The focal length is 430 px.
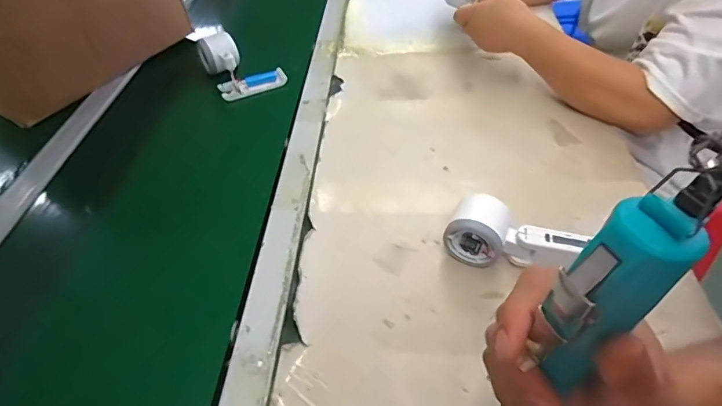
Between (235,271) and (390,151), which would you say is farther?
(235,271)

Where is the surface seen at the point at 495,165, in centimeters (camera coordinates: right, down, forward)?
(17.2, -4.8, 55.2)

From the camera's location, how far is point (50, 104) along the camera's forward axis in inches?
25.07

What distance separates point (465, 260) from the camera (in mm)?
445

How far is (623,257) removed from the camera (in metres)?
0.163

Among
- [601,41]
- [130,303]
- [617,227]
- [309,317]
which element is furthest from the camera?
[601,41]

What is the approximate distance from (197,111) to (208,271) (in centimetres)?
29.1

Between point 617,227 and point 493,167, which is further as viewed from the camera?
point 493,167

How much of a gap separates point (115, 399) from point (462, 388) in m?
0.385

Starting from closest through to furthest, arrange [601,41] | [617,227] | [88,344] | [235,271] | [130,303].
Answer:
[617,227] < [88,344] < [130,303] < [235,271] < [601,41]

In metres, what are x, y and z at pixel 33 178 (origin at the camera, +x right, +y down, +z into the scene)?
(-0.459, -0.034, 0.603)

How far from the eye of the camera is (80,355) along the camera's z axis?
496 mm

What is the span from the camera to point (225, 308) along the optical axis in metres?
0.642

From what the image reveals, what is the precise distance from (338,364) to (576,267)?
0.837ft

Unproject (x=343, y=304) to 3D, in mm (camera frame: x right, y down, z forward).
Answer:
(-17, 98, 418)

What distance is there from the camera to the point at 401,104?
646mm

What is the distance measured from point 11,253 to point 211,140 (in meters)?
0.329

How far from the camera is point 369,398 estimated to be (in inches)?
14.16

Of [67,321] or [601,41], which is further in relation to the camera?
[601,41]

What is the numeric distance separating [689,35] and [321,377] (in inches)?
22.70

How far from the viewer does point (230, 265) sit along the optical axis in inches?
26.97

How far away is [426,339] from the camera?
1.293ft

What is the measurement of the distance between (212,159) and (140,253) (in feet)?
0.661
